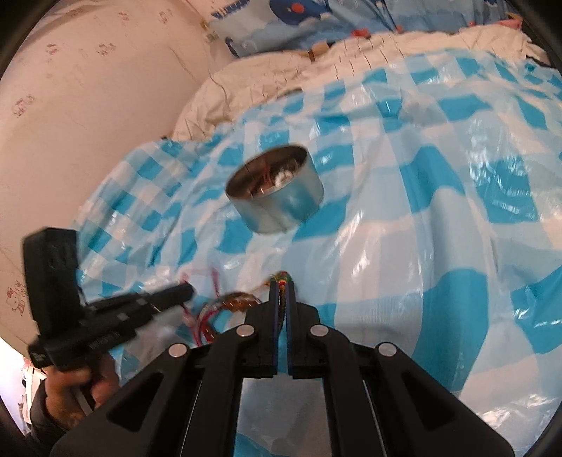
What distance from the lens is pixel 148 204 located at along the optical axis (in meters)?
0.436

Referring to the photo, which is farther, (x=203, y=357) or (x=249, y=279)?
(x=249, y=279)

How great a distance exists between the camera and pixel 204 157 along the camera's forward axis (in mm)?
577

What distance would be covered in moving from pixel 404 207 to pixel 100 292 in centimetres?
51.1

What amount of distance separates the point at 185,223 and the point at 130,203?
22.6cm

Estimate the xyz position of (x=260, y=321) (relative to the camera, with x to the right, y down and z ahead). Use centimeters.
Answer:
(-1.0, 3.8, 9.1)

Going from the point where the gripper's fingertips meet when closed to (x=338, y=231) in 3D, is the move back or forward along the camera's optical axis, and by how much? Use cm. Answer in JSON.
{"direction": "forward", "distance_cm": 2.9}

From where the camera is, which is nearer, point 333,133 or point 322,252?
point 322,252

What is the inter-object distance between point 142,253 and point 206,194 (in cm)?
17.1

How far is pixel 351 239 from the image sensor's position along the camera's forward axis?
5.76 inches

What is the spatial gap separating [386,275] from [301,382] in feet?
0.274

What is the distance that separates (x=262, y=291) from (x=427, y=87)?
389 mm

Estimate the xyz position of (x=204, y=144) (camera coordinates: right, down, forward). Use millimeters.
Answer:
(-231, -273, 575)

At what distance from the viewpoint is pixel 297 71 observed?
0.664 m

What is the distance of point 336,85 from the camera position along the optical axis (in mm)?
440

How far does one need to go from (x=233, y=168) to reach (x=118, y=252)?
0.302 meters

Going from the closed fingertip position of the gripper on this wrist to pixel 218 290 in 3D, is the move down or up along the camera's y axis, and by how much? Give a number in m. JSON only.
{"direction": "down", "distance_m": 0.021}

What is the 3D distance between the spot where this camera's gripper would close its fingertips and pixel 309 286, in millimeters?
29

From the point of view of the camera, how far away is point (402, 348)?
0.092m

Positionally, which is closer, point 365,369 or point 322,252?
point 365,369

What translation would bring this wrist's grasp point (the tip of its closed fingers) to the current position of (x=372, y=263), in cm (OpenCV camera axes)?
(5.7, -1.9, 0.1)

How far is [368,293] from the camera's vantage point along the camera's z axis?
12.3 cm

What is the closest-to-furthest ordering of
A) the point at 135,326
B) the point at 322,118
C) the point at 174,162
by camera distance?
the point at 135,326 < the point at 322,118 < the point at 174,162

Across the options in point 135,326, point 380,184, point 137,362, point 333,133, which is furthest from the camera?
point 333,133

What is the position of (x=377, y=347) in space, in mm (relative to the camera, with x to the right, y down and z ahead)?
(35, 41, 68)

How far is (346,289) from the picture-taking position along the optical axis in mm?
131

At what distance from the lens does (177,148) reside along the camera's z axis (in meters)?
0.520
